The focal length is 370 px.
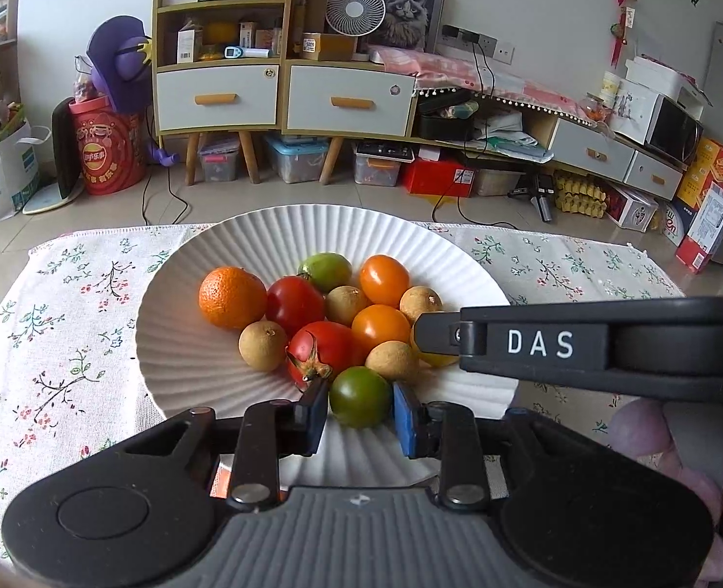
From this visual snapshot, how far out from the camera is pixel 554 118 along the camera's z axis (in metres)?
1.03

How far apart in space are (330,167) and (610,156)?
1.11 m

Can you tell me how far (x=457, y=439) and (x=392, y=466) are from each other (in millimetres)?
58

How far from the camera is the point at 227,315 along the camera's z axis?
0.17 meters

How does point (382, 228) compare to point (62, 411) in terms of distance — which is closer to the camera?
point (62, 411)

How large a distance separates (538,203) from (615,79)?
792 mm

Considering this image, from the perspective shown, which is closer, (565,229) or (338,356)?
(338,356)

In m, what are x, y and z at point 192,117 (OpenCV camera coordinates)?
(-0.485, -0.511, 0.878)

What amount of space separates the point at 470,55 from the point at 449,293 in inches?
50.31

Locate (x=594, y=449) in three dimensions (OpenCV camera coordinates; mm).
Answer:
(55, 36, 67)

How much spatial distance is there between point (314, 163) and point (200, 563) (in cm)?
116.3

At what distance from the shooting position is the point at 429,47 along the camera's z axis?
106.3cm

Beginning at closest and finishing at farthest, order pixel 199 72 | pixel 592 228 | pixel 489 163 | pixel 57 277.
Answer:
1. pixel 57 277
2. pixel 199 72
3. pixel 489 163
4. pixel 592 228

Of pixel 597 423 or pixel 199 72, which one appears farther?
pixel 199 72

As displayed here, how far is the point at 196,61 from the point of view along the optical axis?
2.629 ft

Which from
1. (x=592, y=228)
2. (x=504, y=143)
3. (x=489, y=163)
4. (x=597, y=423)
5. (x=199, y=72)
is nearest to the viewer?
(x=597, y=423)

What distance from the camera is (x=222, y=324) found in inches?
6.94

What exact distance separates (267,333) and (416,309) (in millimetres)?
81

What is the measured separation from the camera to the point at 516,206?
4.063 ft

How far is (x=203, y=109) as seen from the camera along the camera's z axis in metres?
0.87

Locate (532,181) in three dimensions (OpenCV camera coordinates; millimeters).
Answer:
(631, -419, 1193)

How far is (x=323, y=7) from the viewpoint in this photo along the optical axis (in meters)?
0.84

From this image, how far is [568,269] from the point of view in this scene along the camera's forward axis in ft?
1.10
